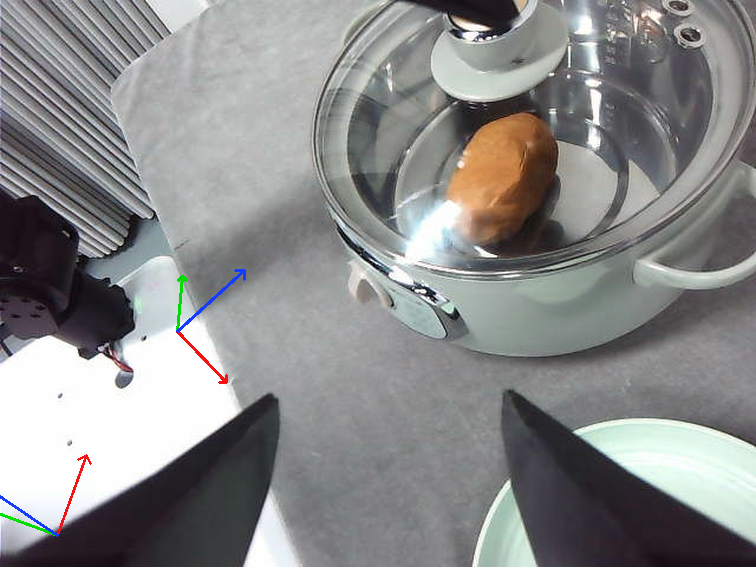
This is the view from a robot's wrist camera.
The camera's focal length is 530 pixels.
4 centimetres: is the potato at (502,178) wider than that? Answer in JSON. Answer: {"estimate": true}
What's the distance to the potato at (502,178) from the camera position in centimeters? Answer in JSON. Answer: {"estimate_cm": 32.0}
